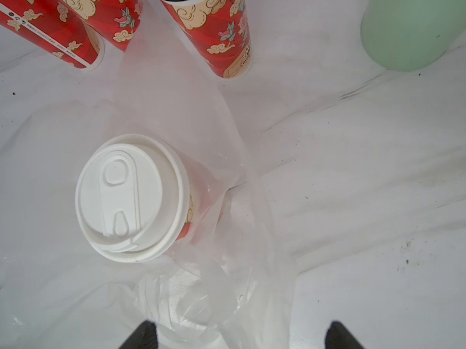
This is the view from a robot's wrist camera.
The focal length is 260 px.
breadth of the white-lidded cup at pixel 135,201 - 8.3 cm
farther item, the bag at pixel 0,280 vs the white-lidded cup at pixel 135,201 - The bag
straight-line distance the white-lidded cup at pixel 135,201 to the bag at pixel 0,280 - 41.5 cm
